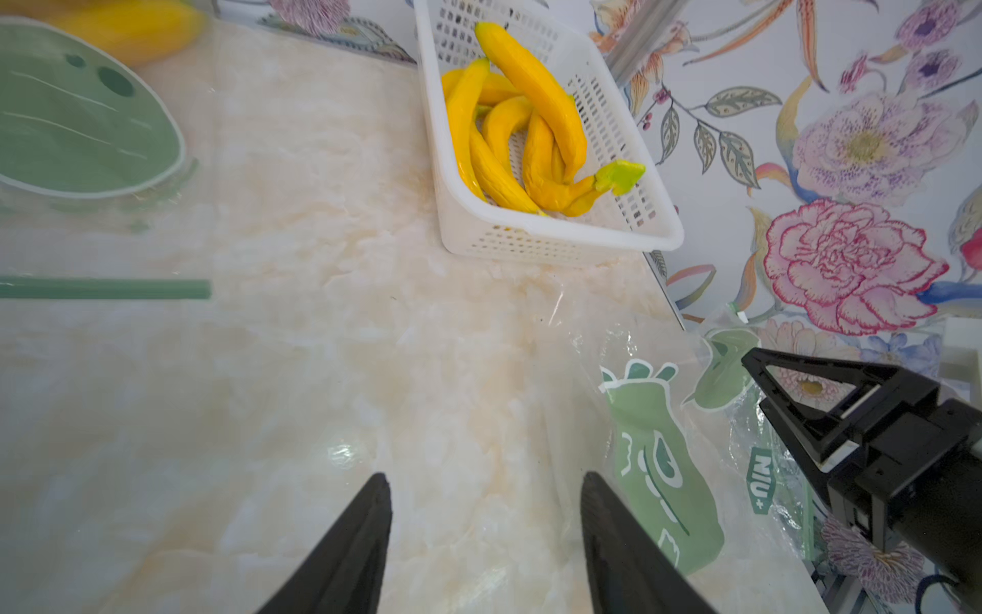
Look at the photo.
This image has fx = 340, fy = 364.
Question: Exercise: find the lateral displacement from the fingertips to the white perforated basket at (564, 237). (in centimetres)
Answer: Right 6.2 centimetres

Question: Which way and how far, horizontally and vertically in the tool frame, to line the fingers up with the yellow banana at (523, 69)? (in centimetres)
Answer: Right 4.2 centimetres; up 12.8 centimetres

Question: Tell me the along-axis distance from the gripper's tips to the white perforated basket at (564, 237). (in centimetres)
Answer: 20.1 centimetres

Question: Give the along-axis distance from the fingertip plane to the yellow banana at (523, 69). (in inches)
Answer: 15.2 inches

